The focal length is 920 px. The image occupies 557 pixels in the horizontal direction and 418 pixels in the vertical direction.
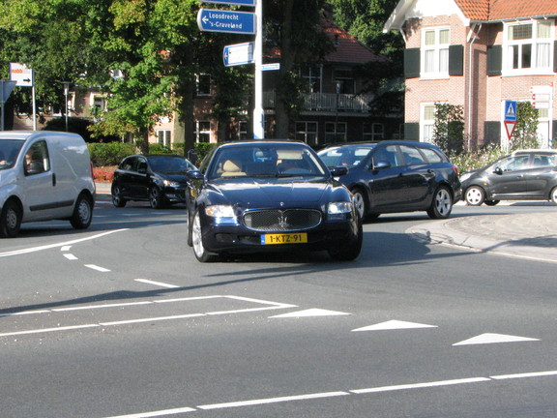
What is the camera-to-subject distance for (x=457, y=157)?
36921 mm

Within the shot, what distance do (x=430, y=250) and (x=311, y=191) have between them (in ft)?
9.49

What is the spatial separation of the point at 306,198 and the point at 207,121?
50.8 meters

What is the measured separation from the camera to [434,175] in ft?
63.8

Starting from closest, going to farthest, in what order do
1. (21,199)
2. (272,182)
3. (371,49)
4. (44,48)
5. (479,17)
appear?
(272,182)
(21,199)
(479,17)
(44,48)
(371,49)

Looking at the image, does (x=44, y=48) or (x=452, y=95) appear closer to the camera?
(x=452, y=95)

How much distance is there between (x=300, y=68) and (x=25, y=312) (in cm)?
4251

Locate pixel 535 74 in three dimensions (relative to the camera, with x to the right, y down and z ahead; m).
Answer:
(11.31, -5.94, 40.62)

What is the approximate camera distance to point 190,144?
48.9 metres

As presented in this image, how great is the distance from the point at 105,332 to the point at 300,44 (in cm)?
4260

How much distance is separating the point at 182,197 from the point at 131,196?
2330 mm

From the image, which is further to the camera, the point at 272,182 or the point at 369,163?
the point at 369,163

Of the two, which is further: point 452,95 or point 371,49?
point 371,49

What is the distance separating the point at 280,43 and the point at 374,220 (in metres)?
31.7

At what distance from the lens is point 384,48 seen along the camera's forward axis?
212ft

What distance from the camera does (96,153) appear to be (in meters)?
52.8

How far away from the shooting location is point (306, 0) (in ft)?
159

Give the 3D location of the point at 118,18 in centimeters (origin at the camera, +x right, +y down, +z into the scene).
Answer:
(-719, -853, 4136)

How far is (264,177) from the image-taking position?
12539mm

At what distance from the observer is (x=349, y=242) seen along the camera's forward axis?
11.8m

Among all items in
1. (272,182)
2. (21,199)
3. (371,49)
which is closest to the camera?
(272,182)

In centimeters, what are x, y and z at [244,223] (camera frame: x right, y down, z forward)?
(-42, 19, 1139)

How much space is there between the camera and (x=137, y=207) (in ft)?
98.9
